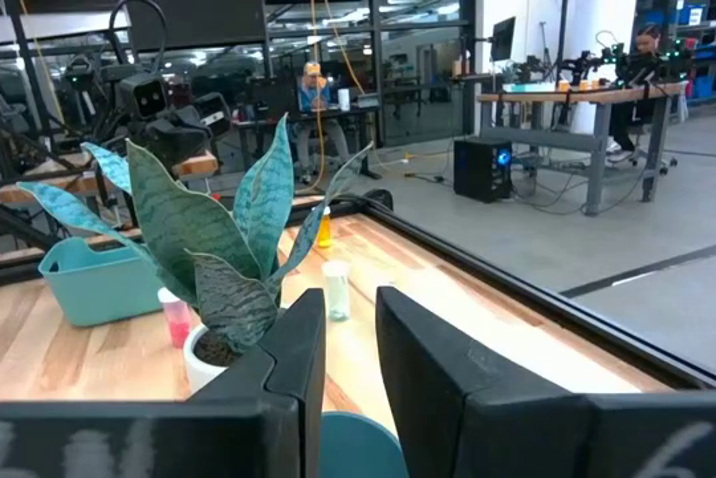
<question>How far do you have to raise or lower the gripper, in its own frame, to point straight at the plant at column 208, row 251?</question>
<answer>The up/down move of the end effector in its own frame that lines it up with the plant at column 208, row 251 is 39 millimetres down.</answer>
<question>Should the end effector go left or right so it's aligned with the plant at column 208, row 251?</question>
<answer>The lateral correction needed for the plant at column 208, row 251 is to the left.</answer>
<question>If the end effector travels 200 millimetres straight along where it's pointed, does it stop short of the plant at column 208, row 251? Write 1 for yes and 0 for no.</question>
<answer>0</answer>
